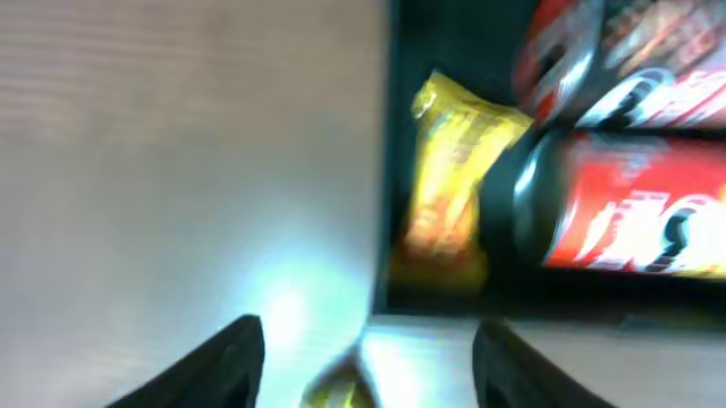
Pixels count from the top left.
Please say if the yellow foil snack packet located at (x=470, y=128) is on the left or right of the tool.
Right
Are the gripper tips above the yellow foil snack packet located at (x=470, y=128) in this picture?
No
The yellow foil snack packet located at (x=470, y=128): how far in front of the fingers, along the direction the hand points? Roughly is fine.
14cm
